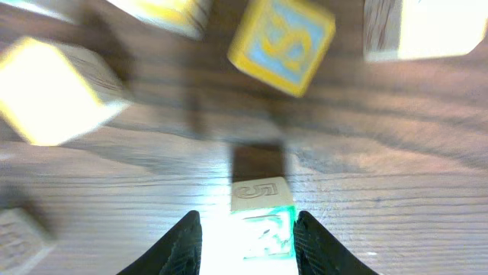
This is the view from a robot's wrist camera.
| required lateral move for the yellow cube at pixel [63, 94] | Left. |
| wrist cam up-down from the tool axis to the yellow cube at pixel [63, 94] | 0.05m up. |
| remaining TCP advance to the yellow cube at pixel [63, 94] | 0.02m. |
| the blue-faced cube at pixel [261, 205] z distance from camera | 0.11m. |
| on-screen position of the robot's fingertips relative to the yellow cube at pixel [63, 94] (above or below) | Below. |
